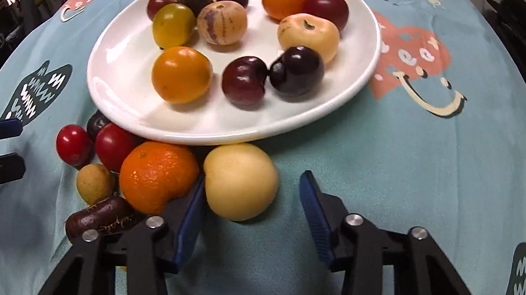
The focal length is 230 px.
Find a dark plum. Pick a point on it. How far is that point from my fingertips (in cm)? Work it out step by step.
Where the fingertips would meet: at (256, 182), depth: about 12.9 cm
Dark plum: at (298, 70), depth: about 12.8 cm
Forward = object depth - fingertip depth = 12.8 - 12.9 = -0.1 cm
Right of the fingertips: about 2.4 cm
Down from the fingertips: about -6.5 cm
Distance = sqrt(forward^2 + right^2 + down^2) = sqrt((-0.1)^2 + 2.4^2 + (-6.5)^2) = 6.9 cm
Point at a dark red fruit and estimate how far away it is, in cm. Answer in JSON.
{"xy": [72, 143], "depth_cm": 12.3}
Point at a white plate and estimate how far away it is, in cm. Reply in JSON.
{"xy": [124, 54], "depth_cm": 19.2}
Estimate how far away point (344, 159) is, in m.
0.130
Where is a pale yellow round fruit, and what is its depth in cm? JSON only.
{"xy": [242, 175], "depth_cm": 9.9}
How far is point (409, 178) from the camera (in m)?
0.117
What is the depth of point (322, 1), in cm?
16.5
